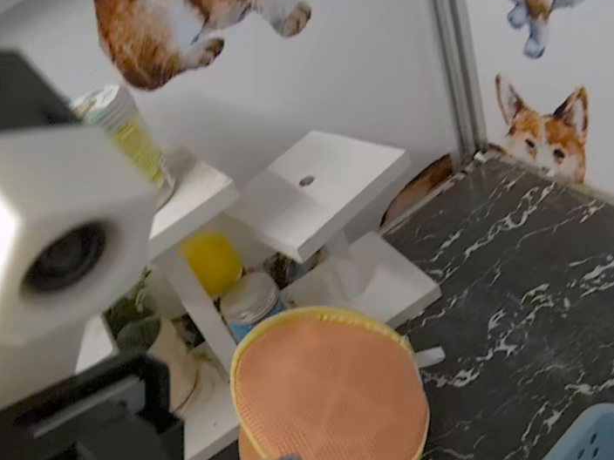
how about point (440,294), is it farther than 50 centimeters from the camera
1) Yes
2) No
1) Yes
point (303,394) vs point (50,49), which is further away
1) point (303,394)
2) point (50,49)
2) point (50,49)
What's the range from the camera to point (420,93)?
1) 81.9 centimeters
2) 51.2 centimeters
1) 81.9 centimeters
